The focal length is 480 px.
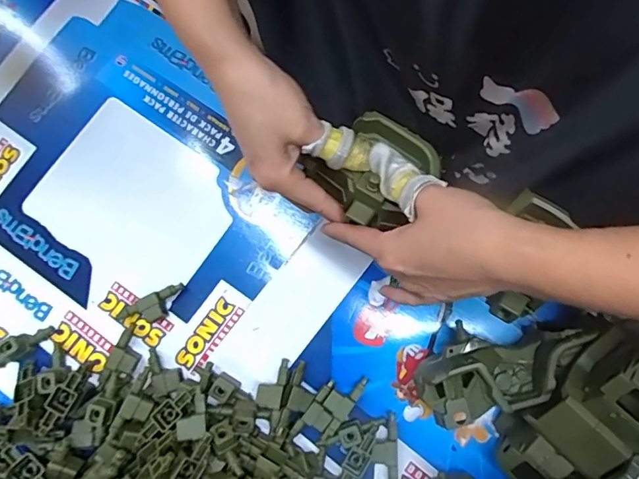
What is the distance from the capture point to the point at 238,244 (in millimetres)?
500

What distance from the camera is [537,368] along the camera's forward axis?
0.395m

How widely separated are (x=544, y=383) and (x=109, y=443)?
382mm

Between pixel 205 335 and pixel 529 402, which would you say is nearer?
pixel 529 402

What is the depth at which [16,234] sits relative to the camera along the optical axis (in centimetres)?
52.2

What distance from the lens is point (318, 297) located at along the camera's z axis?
474 mm

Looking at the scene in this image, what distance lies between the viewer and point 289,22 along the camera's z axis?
319 millimetres

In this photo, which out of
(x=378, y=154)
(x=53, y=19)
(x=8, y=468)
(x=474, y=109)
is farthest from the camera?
(x=53, y=19)

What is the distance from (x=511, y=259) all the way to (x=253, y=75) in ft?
0.581

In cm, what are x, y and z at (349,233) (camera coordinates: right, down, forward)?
(2.0, -0.4, 31.6)

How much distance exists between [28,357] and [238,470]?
239 mm

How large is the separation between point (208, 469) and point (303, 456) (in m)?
0.082

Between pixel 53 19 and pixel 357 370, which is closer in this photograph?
pixel 357 370

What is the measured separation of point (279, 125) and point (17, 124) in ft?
1.310

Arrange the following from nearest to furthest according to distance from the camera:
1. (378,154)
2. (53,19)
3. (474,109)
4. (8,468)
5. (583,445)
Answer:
1. (474,109)
2. (378,154)
3. (583,445)
4. (8,468)
5. (53,19)

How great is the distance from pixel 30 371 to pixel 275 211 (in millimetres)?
275

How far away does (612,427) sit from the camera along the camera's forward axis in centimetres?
34.7

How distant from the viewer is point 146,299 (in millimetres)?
477

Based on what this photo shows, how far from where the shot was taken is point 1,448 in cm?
43.9

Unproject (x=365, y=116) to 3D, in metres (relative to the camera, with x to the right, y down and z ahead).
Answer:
(0.031, -0.082, 0.318)

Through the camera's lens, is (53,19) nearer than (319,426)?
No

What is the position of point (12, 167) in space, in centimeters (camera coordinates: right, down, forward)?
(-32.2, -7.6, 53.8)

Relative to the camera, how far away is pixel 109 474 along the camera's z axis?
0.411 m
